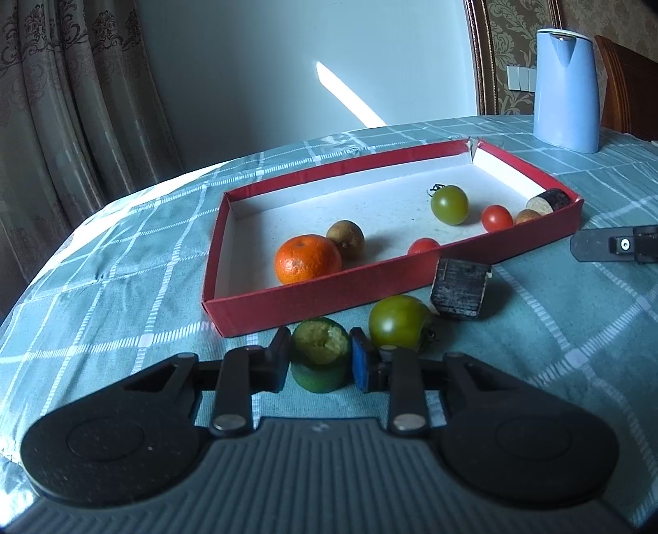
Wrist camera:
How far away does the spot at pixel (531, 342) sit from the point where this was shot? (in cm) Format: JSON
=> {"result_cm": 14.1}
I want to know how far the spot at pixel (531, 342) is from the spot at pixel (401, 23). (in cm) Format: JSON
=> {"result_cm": 111.3}
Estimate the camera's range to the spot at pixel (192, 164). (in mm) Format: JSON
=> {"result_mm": 1208}
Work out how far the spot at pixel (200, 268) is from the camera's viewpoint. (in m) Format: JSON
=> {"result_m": 0.267}
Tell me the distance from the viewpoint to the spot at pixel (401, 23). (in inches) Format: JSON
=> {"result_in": 31.8}
